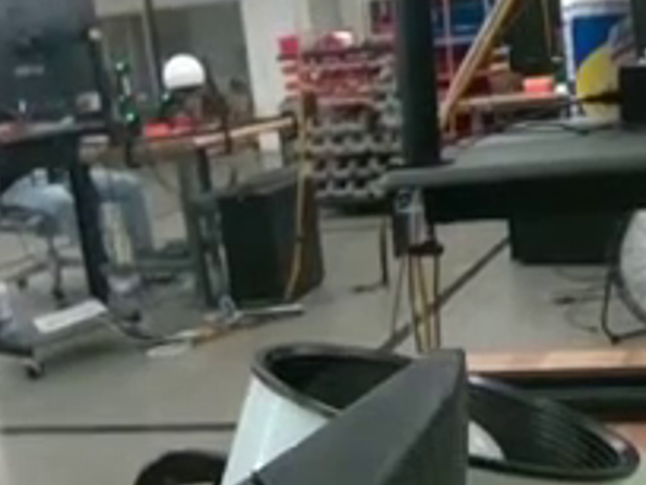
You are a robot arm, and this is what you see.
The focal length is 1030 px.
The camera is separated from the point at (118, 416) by 3.19 meters.
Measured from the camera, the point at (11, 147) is 3.88 meters away.
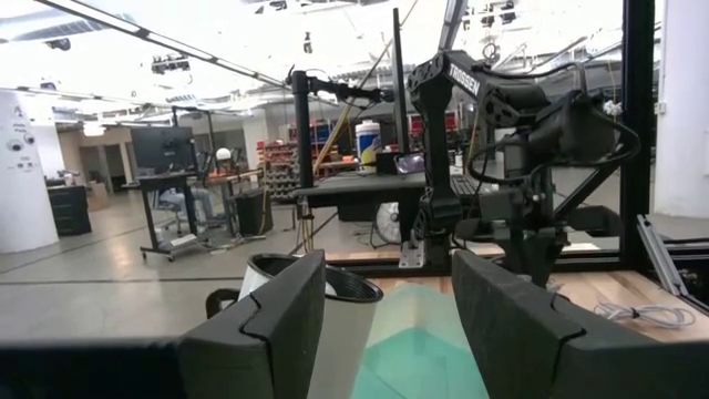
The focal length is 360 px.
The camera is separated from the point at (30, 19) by 3.48 meters.
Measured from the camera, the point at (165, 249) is 3.42 meters away.
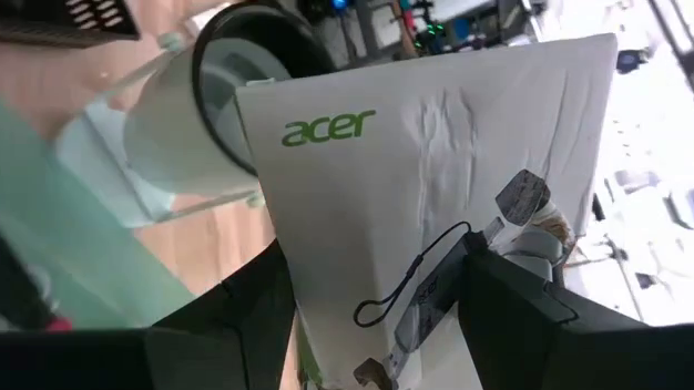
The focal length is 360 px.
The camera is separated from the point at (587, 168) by 0.09 meters.
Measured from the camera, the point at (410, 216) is 0.08 meters away.
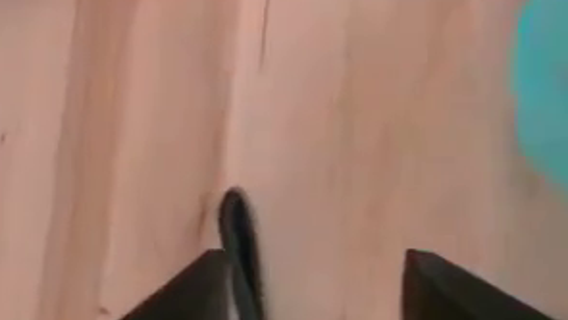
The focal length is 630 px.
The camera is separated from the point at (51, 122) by 0.26 meters.
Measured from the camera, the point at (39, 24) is 0.28 meters away.
